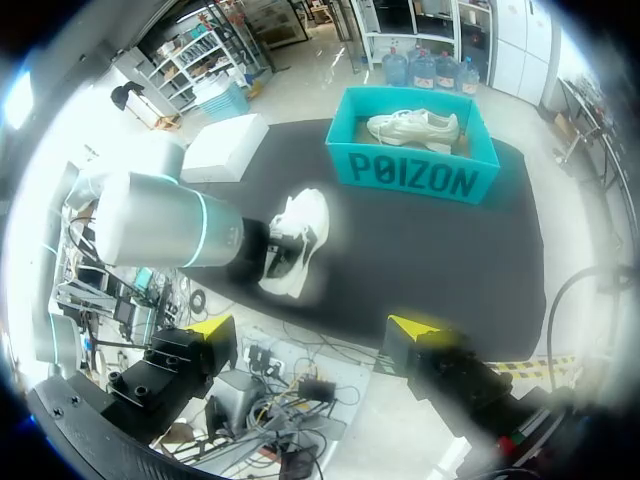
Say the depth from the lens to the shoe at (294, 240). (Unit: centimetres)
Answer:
~46.5 cm.
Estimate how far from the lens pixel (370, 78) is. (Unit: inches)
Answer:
~76.8 in.
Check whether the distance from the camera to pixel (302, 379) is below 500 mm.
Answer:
No.
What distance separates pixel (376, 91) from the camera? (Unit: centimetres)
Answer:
~50.1 cm.
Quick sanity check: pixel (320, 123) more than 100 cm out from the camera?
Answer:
No.
